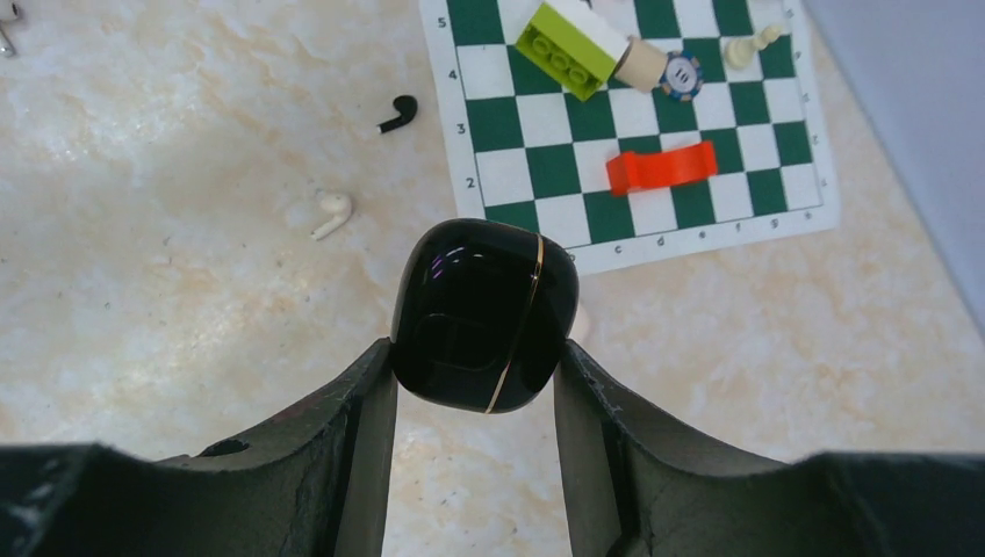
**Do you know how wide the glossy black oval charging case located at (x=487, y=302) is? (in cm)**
I'd say 4.2 cm.

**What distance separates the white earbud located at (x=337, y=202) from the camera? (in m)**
0.301 m.

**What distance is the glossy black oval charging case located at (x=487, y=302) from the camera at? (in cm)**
Depth: 11.6 cm.

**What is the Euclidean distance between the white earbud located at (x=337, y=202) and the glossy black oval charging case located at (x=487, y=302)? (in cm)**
approx 21.3 cm

